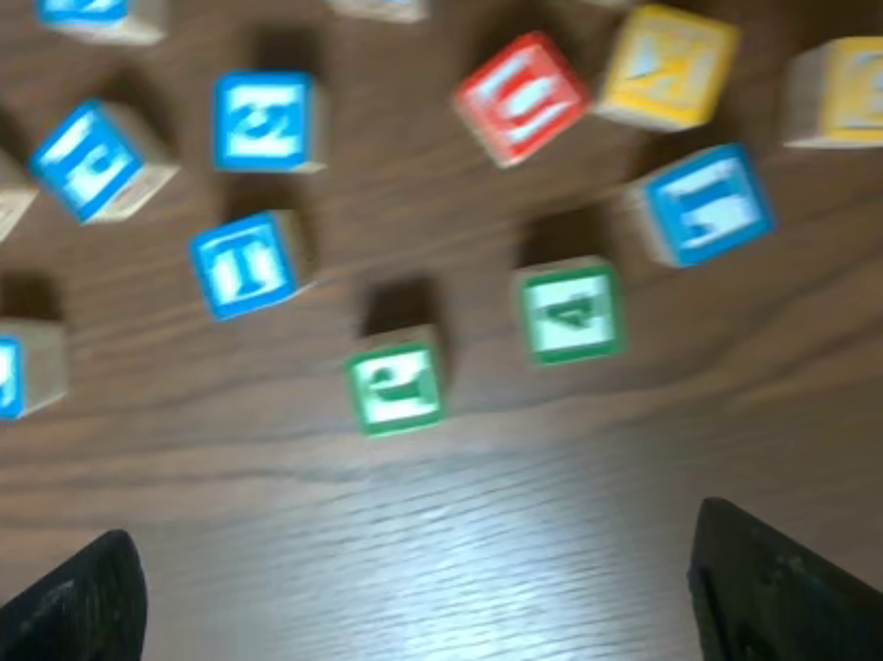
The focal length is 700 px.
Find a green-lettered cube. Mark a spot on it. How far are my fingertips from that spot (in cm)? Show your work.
Where the fingertips would meet: pixel (395, 575), depth ~ 9.5 cm
Green-lettered cube: pixel (568, 290), depth ~ 22.9 cm
Forward = object depth - fingertip depth = 22.9 - 9.5 = 13.4 cm
Right of the fingertips ~ 5.6 cm
Down from the fingertips ~ -4.4 cm
Straight-line distance = sqrt(forward**2 + right**2 + down**2) = sqrt(13.4**2 + 5.6**2 + (-4.4)**2) = 15.2 cm
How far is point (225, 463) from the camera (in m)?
0.285
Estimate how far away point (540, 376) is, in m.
0.265
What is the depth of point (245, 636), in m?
0.297
